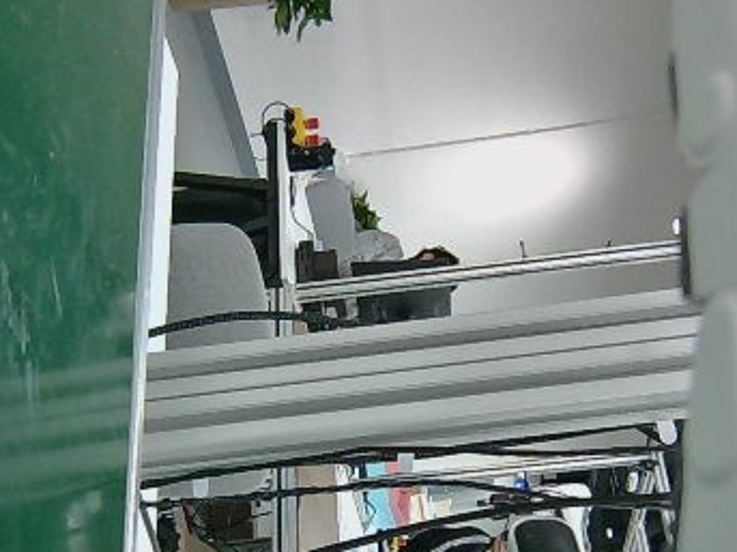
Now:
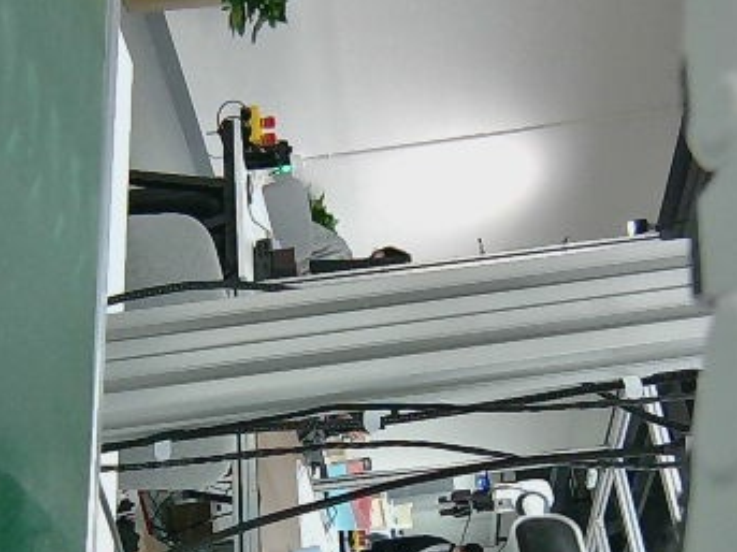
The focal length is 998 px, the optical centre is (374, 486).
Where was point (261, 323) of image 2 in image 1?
[297, 364]
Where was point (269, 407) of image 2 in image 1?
[303, 447]
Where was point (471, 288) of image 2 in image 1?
[505, 331]
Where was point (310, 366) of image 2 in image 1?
[344, 408]
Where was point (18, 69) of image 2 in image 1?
[59, 155]
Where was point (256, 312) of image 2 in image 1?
[293, 353]
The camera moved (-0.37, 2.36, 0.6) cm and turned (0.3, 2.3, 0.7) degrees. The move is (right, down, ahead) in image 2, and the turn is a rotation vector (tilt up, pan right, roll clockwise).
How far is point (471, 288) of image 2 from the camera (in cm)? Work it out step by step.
In image 1: (505, 331)
Lens distortion: small
With the camera's turn undone = (505, 331) rotated by (-0.3, -2.3, -0.7) degrees = (462, 336)
Disparity in y = 336 - 288 = 48 px
Pixels from centre = 336 - 486 = -150 px
Depth = (focal length * move down - pixels from centre * move ahead) / disparity = (998 * 2.36 - (-150) * 0.6) / 48 = (2355.28 - (-90)) / 48 = 2445.28 / 48 = 50.9 cm
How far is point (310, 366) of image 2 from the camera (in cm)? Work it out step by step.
In image 1: (344, 408)
Lens distortion: small
With the camera's turn undone = (344, 408) rotated by (-0.3, -2.3, -0.7) degrees = (303, 414)
Disparity in y = 414 - 366 = 48 px
Pixels from centre = 414 - 486 = -72 px
Depth = (focal length * move down - pixels from centre * move ahead) / disparity = (998 * 2.36 - (-72) * 0.6) / 48 = (2355.28 - (-43.2)) / 48 = 2398.48 / 48 = 50.0 cm
